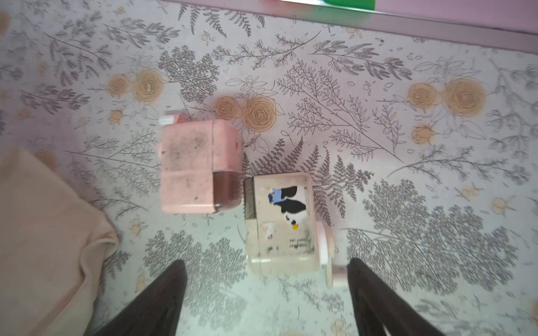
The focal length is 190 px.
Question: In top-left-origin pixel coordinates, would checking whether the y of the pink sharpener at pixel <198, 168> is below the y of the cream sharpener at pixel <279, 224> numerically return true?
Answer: Yes

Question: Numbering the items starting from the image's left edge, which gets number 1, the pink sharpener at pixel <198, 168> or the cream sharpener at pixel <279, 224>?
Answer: The pink sharpener

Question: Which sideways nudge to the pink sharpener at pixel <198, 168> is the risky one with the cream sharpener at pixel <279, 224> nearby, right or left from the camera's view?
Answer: Right

